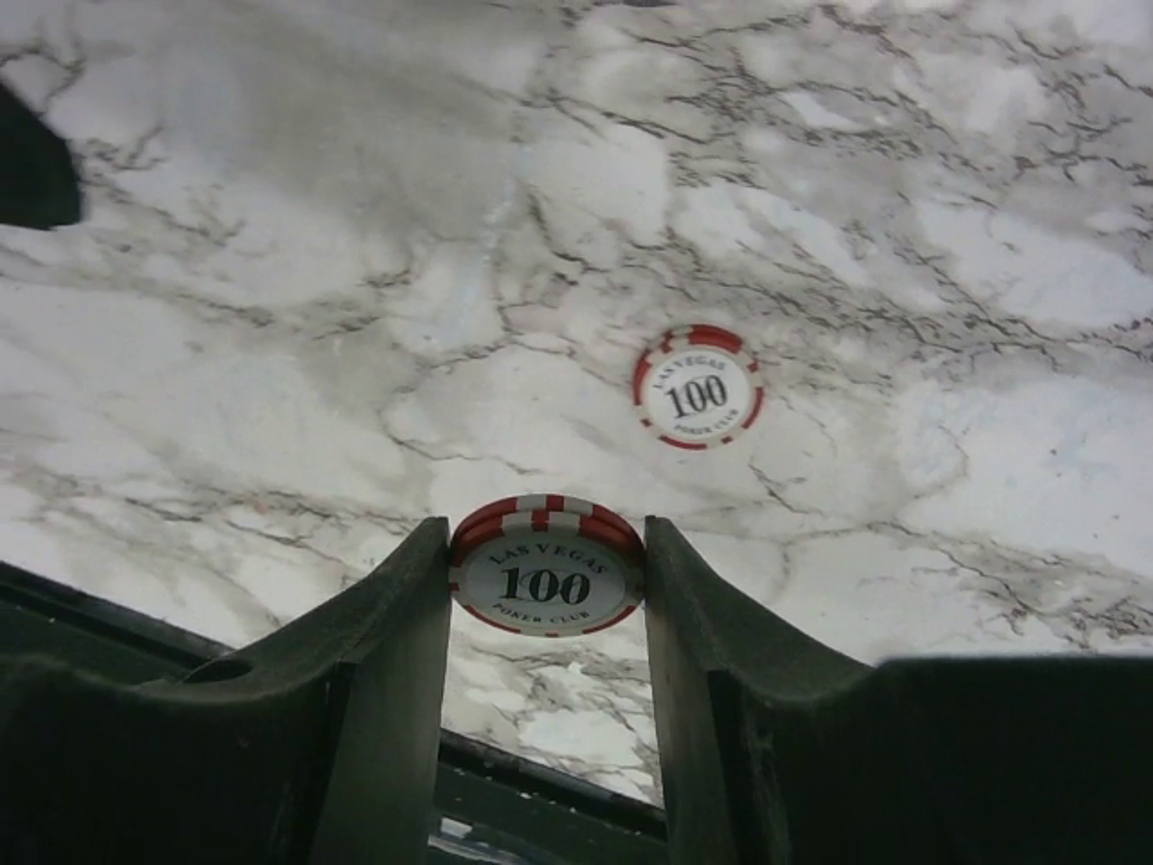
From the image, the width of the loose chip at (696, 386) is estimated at 3.9cm.
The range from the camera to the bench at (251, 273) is 22.1cm.
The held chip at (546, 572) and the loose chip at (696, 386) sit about 12.4cm from each other.
